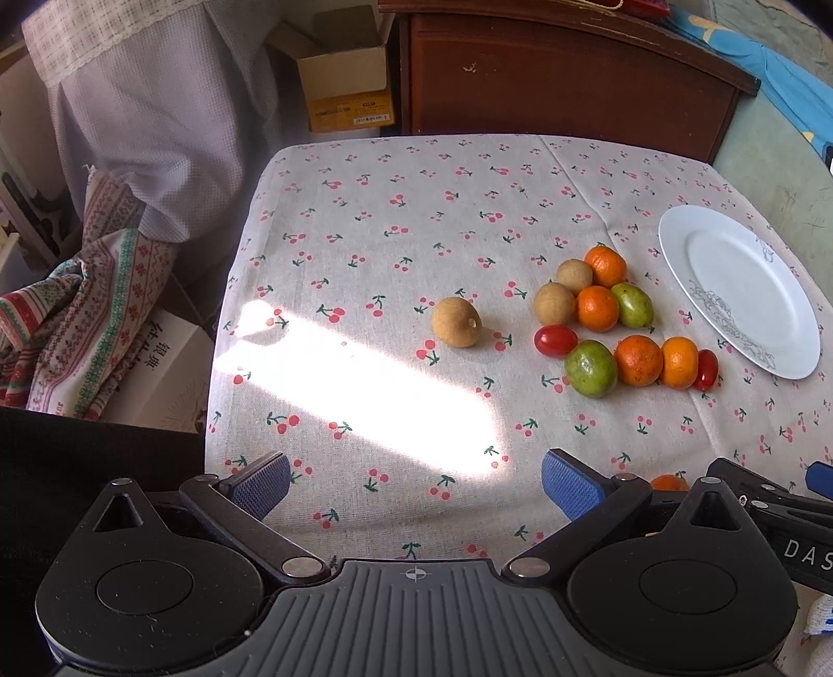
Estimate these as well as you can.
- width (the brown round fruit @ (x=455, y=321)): 1.1 in
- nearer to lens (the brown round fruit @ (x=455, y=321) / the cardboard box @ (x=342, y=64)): the brown round fruit
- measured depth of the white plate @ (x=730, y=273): 10.4 in
